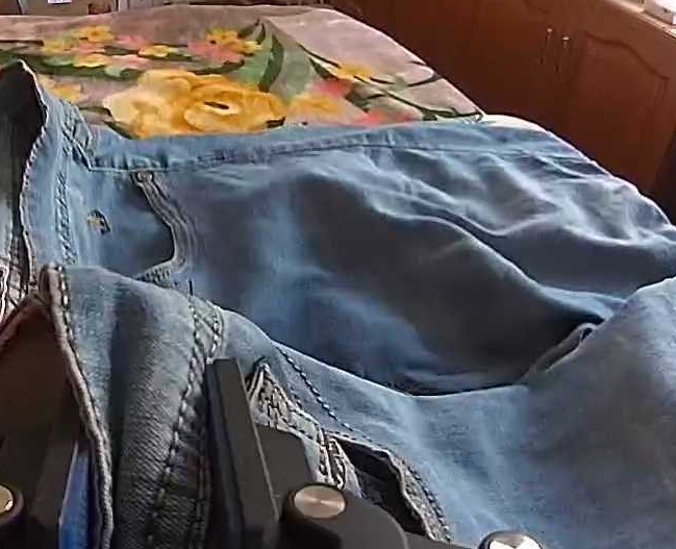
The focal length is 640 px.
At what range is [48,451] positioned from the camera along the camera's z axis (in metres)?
0.083

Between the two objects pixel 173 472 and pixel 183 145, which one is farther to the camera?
pixel 183 145

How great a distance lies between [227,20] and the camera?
4.532ft

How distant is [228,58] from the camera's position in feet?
3.947

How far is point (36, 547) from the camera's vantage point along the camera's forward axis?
0.067 m

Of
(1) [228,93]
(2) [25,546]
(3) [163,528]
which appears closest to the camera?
(2) [25,546]

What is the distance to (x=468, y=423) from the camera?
0.843ft

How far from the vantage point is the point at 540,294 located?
1.044 ft

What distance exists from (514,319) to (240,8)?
134.6 centimetres

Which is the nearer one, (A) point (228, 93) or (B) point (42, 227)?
(B) point (42, 227)

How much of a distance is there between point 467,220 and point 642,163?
1.270 m

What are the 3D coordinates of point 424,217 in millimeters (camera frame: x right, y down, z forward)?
(49, -31, 356)

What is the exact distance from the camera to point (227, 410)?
100mm

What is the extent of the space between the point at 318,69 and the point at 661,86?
0.826 metres

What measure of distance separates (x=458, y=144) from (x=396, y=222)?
0.160m

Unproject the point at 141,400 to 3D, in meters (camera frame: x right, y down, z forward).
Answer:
(-0.033, 0.022, 0.106)

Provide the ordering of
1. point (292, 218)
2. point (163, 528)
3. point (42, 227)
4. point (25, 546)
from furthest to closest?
point (292, 218), point (42, 227), point (163, 528), point (25, 546)

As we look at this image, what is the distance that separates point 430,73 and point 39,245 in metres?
1.198

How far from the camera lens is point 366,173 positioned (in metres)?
0.398

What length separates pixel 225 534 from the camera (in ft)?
0.257

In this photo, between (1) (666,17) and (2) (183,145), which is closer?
(2) (183,145)

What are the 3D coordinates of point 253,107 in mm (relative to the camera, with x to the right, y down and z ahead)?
(-138, -282, 1062)

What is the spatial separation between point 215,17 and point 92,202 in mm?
1206
